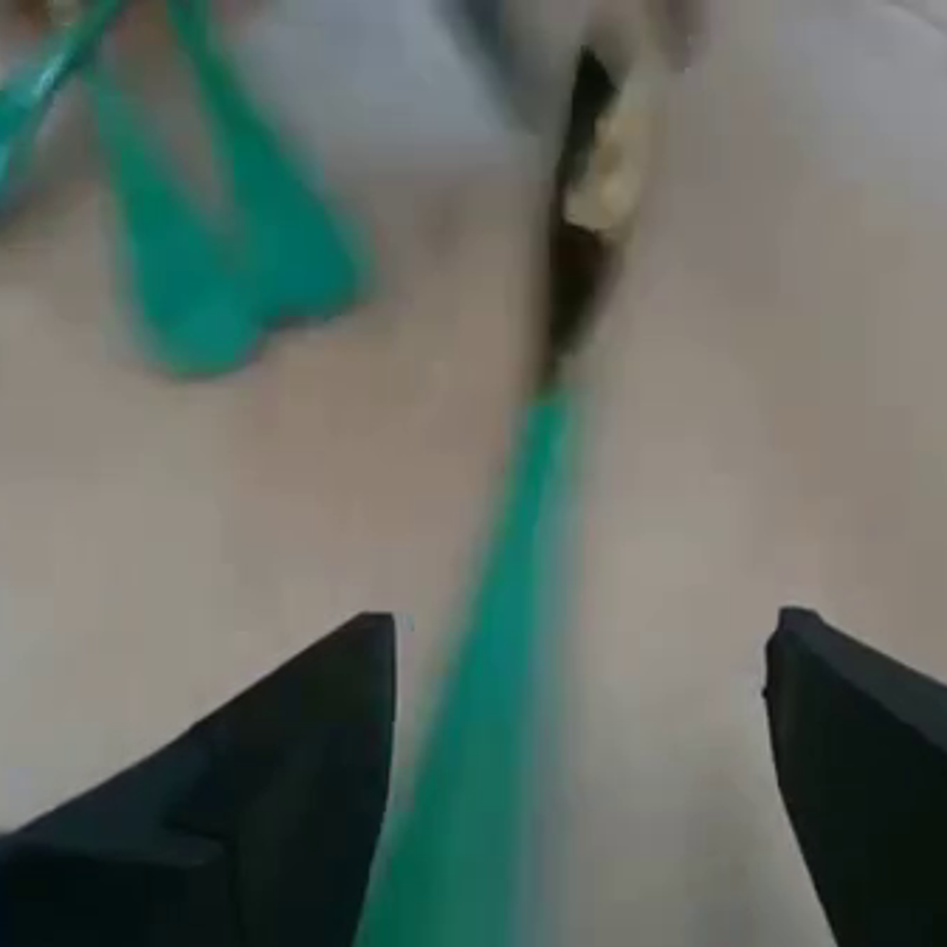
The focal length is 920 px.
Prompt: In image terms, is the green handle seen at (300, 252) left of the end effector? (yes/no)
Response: Yes

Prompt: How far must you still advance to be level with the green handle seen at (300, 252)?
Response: 7.5 cm

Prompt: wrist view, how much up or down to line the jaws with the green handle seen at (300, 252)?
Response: Up by 4.1 cm

